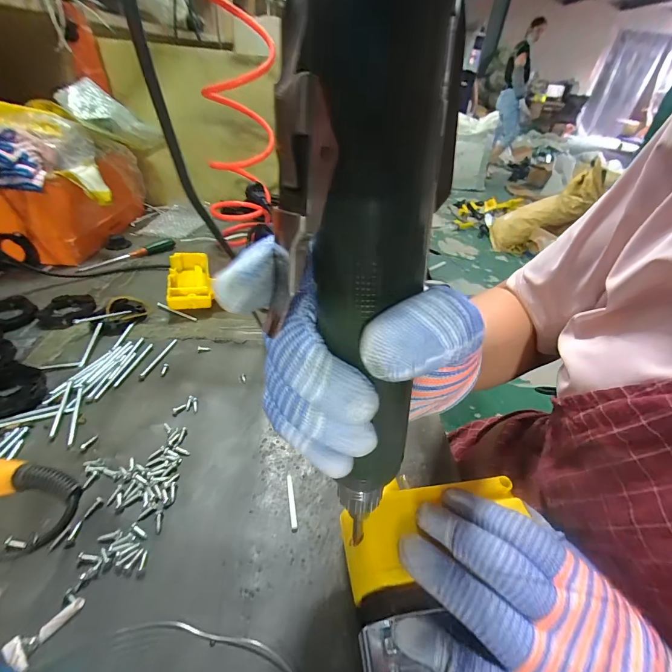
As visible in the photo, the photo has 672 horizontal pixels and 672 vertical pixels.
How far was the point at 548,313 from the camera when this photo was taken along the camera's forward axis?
265 millimetres

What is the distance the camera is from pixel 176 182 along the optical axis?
67.1cm

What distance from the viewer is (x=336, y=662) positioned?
0.192 m

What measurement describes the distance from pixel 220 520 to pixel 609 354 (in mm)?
273

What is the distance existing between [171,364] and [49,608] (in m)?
0.208

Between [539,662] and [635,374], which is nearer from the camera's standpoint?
[539,662]

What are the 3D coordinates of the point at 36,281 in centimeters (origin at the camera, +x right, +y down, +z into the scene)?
(-41.6, -7.5, 47.1)

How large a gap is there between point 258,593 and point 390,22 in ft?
0.949

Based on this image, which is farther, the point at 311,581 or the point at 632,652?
the point at 311,581

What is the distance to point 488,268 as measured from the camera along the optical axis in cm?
238.8

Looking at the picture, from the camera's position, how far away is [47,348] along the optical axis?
0.367 meters

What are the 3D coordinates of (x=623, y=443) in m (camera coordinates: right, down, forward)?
(0.151, 0.056, 0.178)

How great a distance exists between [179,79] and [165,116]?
54.8 cm

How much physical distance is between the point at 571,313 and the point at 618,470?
114 millimetres

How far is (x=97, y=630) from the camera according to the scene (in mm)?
192

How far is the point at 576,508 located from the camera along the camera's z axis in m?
0.207

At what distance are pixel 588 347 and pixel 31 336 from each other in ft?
1.724

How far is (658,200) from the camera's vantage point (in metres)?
0.194

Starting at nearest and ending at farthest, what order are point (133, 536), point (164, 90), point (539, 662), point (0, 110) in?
point (539, 662), point (133, 536), point (0, 110), point (164, 90)

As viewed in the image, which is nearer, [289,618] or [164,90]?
[289,618]

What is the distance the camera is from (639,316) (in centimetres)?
19.3

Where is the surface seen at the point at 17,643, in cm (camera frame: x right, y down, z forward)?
(-17.4, 16.8, 18.5)

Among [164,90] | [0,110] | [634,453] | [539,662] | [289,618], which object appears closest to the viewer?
[539,662]
